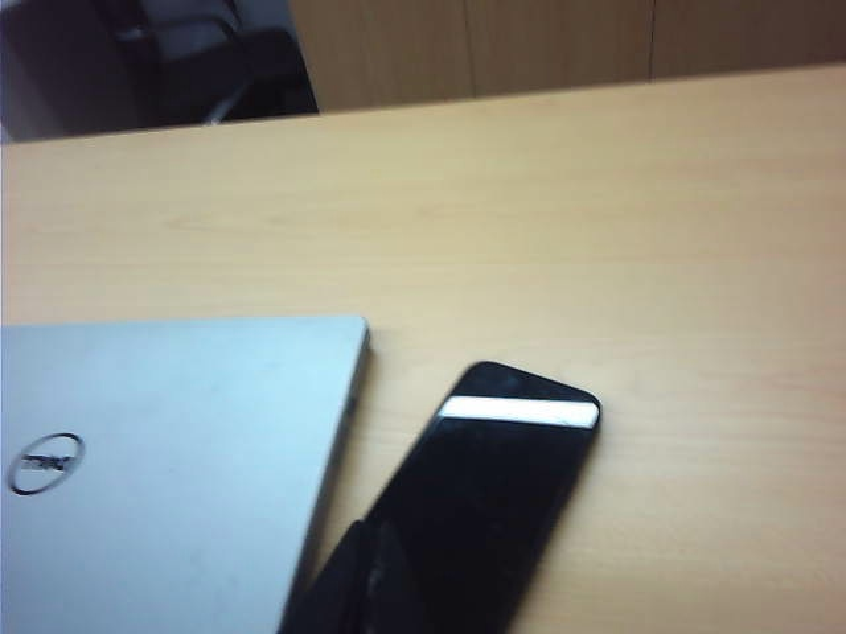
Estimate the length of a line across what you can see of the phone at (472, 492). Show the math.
Actual size ≈ 7.9 cm
Edge pixels: (405, 460), (550, 530)
Size in pixels = √((550 − 405)² + (530 − 460)²) = 161 px
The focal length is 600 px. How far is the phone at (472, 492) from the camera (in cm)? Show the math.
Distance from the camera = focal length × actual size / size in pixels = 600 × 7.9 / 161 = 29.4 cm
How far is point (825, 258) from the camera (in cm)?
38.8
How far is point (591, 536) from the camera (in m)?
0.275
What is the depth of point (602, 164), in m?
0.519
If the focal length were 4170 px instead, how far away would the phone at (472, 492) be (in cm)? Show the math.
Distance from the camera = focal length × actual size / size in pixels = 4170 × 7.9 / 161 = 204.6 cm
